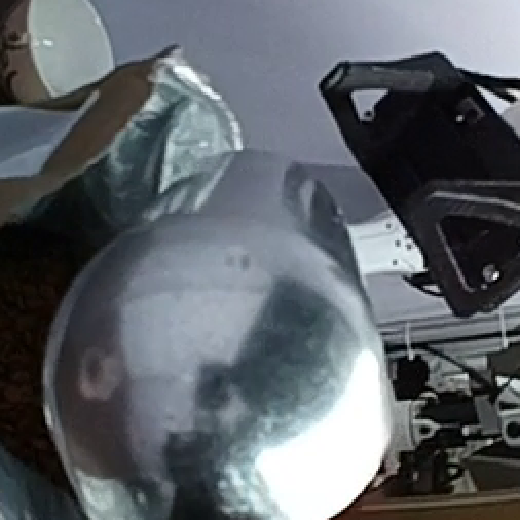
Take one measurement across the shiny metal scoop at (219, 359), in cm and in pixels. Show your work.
Real span ≈ 5.1 cm
Endpoints: (48, 413), (370, 313)
Apparent span = √((370 - 48)² + (413 - 313)²) = 337 px
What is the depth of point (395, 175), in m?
0.31
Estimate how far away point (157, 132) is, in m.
0.27
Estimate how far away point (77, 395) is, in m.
0.10
